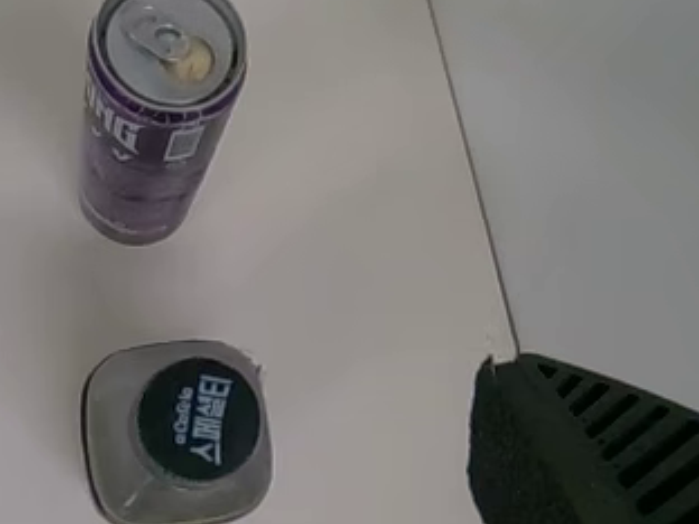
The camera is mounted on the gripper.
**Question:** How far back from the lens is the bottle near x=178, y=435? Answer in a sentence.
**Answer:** It's 25.8 centimeters away.

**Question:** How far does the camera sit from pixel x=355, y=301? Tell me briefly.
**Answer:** Looks like 46.8 centimeters.

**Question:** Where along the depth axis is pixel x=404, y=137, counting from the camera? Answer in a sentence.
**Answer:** Its depth is about 50.5 centimeters.

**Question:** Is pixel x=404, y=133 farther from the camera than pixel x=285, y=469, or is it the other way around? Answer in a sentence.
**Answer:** Pixel x=404, y=133 is farther.

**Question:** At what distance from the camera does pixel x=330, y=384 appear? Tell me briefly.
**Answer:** Maybe 45.0 centimeters.

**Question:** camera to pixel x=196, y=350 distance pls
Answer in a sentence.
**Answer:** It's about 28.8 centimeters away.

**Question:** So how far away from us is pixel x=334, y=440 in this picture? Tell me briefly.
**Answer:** About 44.3 centimeters from the camera.

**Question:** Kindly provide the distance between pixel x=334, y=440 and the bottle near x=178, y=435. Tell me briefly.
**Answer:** About 19.4 centimeters.

